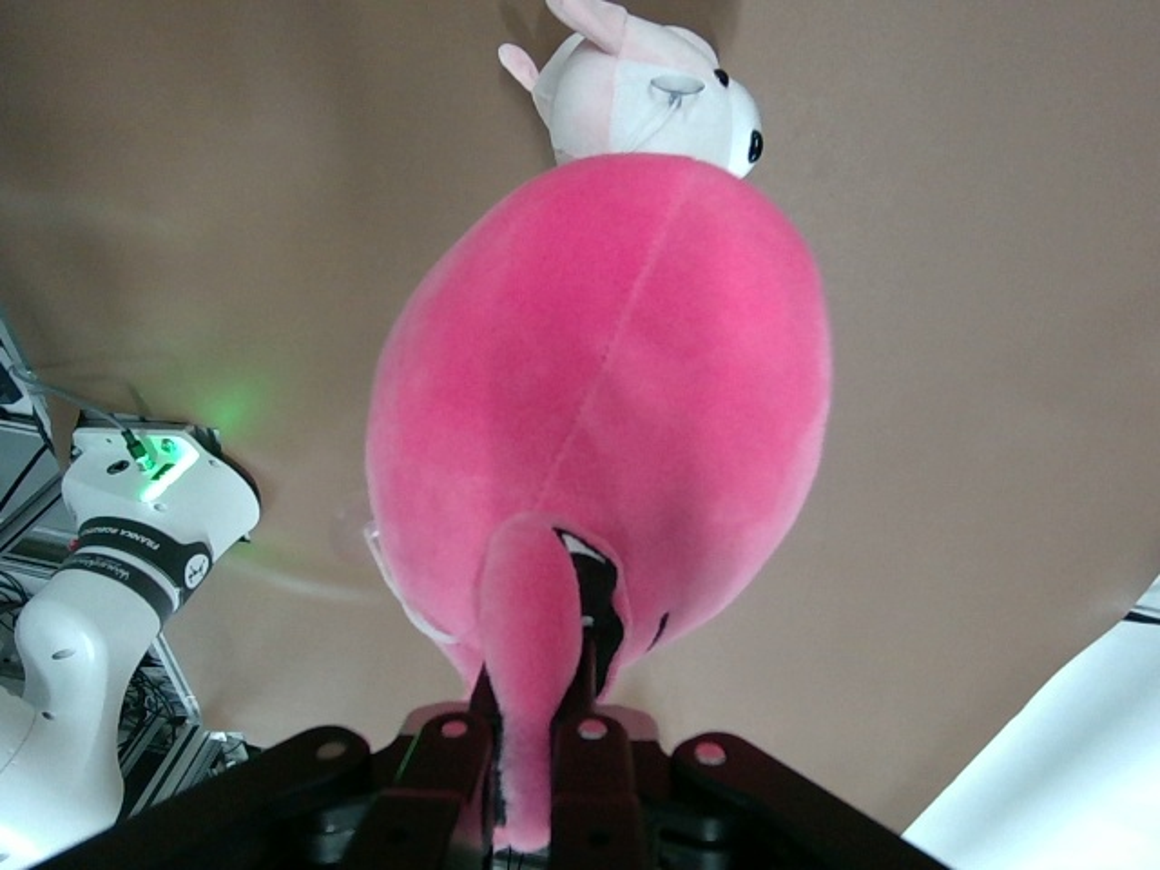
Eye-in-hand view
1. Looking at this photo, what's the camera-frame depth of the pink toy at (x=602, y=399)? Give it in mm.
Around 164 millimetres.
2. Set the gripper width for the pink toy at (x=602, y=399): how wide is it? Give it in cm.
Around 11.5 centimetres.
